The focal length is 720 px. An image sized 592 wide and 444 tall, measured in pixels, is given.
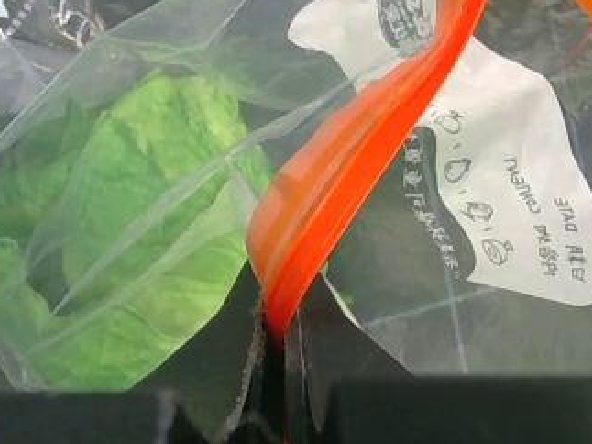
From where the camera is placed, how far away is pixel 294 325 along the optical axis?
0.348 feet

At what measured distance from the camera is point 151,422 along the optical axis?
3.4 cm

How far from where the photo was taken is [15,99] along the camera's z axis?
0.289 m

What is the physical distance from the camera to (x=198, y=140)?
0.726 ft

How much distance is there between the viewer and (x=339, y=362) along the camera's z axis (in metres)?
0.091

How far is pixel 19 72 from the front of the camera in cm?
29.4

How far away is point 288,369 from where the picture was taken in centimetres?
9.1

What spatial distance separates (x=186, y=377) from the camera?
0.285ft

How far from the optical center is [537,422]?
34 millimetres
